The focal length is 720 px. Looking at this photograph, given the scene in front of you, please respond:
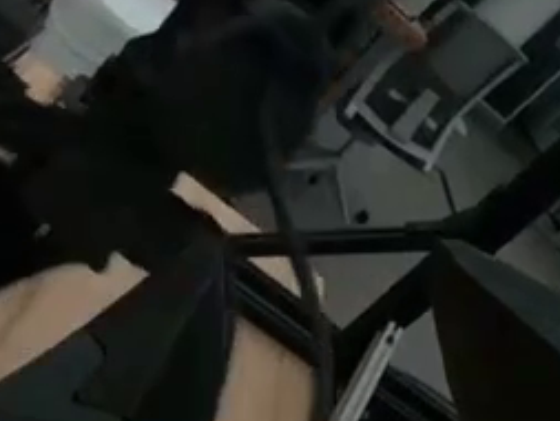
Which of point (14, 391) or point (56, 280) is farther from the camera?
point (56, 280)

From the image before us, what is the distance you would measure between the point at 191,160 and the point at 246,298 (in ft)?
1.723

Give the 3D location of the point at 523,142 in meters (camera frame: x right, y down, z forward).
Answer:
(1.791, -0.502, 5.275)

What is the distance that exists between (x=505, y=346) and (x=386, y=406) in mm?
807

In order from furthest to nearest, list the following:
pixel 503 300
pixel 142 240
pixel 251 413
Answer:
pixel 251 413 → pixel 142 240 → pixel 503 300

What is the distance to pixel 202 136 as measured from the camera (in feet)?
0.939

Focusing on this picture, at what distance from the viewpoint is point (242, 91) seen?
0.277 m

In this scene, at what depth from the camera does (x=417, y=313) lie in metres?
0.789

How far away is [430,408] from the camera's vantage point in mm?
917

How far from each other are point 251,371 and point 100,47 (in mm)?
1241

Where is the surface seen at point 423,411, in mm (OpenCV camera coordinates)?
(175, 243, 899)

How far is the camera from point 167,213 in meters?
0.317

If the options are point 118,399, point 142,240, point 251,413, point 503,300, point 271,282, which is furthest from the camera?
point 271,282

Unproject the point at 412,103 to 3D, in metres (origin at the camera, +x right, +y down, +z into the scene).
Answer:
(0.572, -0.466, 3.080)

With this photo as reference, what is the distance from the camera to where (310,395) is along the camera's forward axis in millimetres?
790

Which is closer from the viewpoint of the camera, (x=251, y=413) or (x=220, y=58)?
(x=220, y=58)

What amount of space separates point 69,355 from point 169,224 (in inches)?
9.91

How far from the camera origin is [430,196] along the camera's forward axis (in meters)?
4.371

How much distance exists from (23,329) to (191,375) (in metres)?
0.539

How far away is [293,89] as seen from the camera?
27.9cm

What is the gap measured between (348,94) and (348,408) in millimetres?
2320

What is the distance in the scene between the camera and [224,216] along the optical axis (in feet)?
3.010
